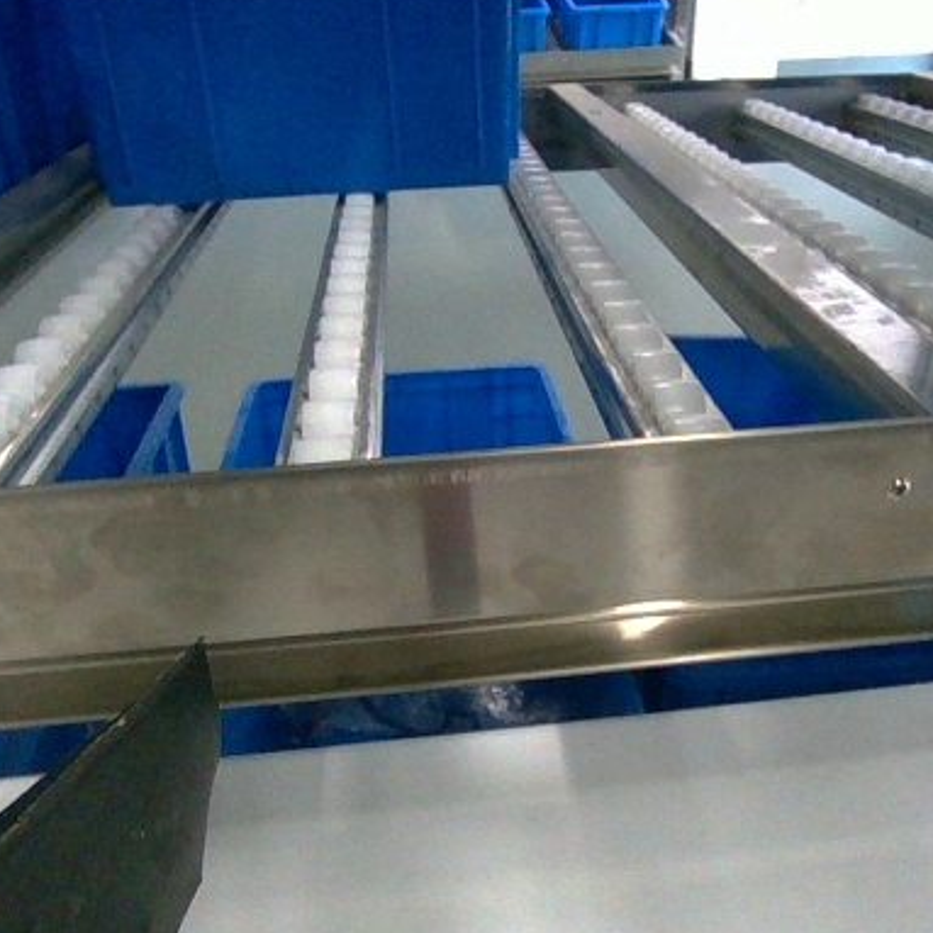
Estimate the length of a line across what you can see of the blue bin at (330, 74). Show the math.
Real size ≈ 31.1 cm
Edge pixels: (82, 82), (518, 69)
Apparent size = √((518 - 82)² + (82 - 69)²) = 436 px
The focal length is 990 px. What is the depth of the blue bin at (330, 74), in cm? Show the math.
Depth = focal length · real size / apparent size = 990 · 31.1 / 436 = 70.6 cm
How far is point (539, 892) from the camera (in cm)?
37.9
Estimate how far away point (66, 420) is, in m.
0.466
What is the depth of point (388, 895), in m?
0.378
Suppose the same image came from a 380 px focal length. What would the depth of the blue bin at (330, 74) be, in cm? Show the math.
Depth = focal length · real size / apparent size = 380 · 31.1 / 436 = 27.1 cm
